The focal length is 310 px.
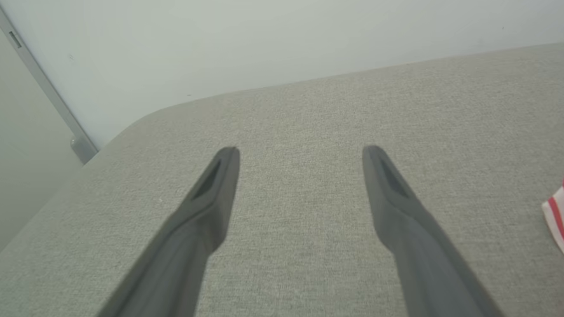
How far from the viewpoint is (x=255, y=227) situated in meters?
0.252

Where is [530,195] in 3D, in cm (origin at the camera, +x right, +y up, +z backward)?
(17.3, -2.7, -19.8)

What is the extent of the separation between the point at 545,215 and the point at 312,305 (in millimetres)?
157

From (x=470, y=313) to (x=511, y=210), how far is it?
186 mm

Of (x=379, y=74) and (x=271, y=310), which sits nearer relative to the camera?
(x=271, y=310)

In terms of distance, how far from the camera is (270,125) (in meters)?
0.371

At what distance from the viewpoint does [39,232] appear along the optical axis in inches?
13.88

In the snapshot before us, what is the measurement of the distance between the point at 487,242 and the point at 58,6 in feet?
2.882

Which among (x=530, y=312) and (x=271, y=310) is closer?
(x=530, y=312)

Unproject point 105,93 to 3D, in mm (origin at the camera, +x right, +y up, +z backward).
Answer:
(-445, 167, -809)

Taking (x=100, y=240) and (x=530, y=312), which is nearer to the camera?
(x=530, y=312)

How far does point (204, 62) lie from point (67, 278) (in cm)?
52.9

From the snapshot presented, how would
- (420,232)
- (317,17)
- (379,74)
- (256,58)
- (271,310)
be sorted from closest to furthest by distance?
(420,232) < (271,310) < (379,74) < (317,17) < (256,58)

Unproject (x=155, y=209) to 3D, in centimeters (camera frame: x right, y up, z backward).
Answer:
(-11.8, -4.8, -30.7)

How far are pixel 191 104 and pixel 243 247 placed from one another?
0.342 meters

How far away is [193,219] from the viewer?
3.17 inches

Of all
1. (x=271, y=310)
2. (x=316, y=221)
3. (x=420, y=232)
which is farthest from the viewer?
(x=316, y=221)

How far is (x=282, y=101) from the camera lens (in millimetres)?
430

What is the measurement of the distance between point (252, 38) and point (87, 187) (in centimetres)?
41.5

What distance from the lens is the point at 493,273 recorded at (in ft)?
0.568

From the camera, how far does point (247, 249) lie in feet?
0.783

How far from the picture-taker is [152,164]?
1.250 feet

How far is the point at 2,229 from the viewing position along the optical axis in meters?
0.718
